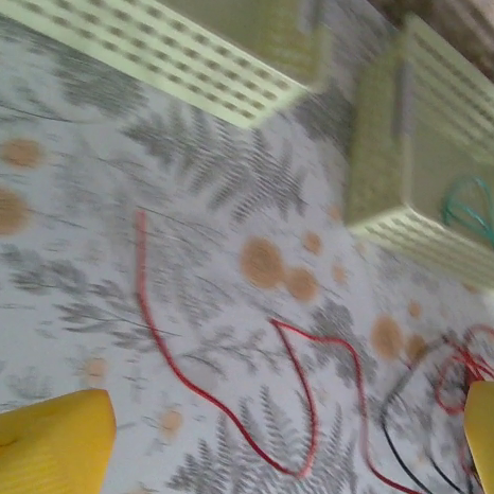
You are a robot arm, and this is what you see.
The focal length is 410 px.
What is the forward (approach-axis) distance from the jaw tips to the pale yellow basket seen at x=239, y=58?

roughly 220 mm

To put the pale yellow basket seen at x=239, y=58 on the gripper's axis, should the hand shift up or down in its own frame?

up

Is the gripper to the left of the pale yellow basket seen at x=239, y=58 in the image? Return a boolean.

false

